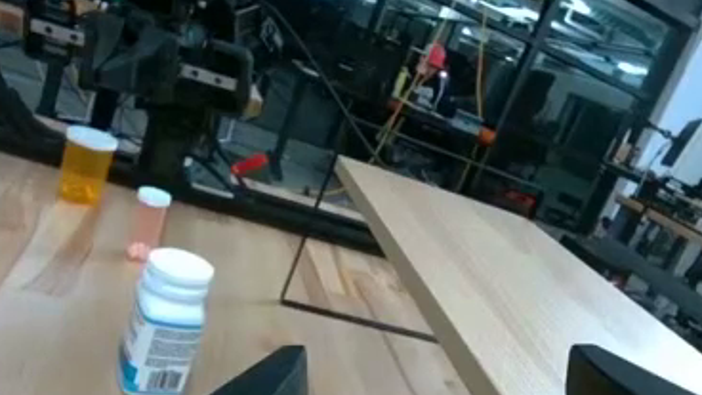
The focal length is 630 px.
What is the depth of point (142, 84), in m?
0.51
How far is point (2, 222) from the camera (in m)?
0.51
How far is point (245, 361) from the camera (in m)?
0.46
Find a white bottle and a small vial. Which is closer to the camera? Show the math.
White bottle: pixel (159, 346), depth: about 36.4 cm
Small vial: pixel (155, 199), depth: about 53.1 cm
Compare the depths: 36.4 < 53.1
Closer to the camera: white bottle
